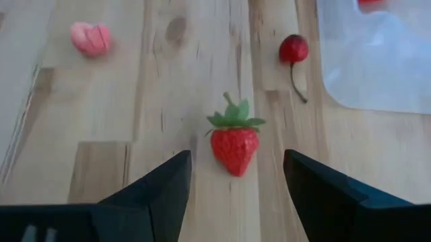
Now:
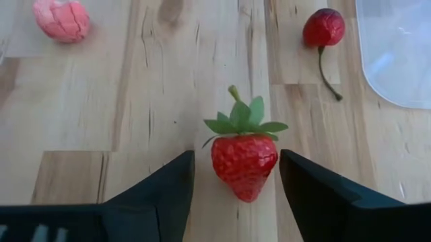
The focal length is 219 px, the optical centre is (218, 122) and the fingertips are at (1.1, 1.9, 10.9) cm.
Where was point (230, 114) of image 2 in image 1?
[224, 113]
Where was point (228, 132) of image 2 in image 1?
[223, 125]
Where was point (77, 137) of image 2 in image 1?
[104, 131]
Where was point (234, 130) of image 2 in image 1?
[227, 124]
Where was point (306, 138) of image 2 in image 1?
[280, 130]
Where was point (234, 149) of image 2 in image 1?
[228, 138]
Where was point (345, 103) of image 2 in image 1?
[309, 105]
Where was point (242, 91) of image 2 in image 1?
[233, 96]
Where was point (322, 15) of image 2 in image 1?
[292, 40]
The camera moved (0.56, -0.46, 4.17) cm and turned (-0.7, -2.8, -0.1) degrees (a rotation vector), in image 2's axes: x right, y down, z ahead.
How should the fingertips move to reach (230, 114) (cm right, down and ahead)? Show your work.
In image 1: (224, 113)
Lens distortion: small
With the camera's turn undone = (224, 113) rotated by (0.7, 2.8, 0.1) degrees = (235, 110)
Disparity in x = 235 − 230 = 5 px, too small to triangulate
Depth by eye ≈ 9.9 cm
Right of the camera = (x − centre x) × depth ÷ focal length = (230 − 218) × 9.9 ÷ 219 = 0.5 cm
Down from the camera = (y − centre y) × depth ÷ focal length = (114 − 122) × 9.9 ÷ 219 = -0.4 cm
Offset = (right, down, depth) − fingertips = (0.5, -0.4, 9.9) − (1.1, 1.9, 10.9) = (-0.6, -2.3, -1.0) cm
Would the fingertips close on that exact spot? no
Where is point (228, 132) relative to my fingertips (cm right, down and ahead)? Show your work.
In image 1: (223, 125)
Lens distortion: small, but the parallax is too slight for a reliable depth
Depth by eye ≈ 9.9 cm
Right of the camera = (x − centre x) × depth ÷ focal length = (228 − 218) × 9.9 ÷ 219 = 0.5 cm
Down from the camera = (y − centre y) × depth ÷ focal length = (132 − 122) × 9.9 ÷ 219 = 0.5 cm
Offset = (right, down, depth) − fingertips = (0.5, 0.5, 9.9) − (1.1, 1.9, 10.9) = (-0.6, -1.4, -1.0) cm
Would the fingertips close on that exact spot? maybe
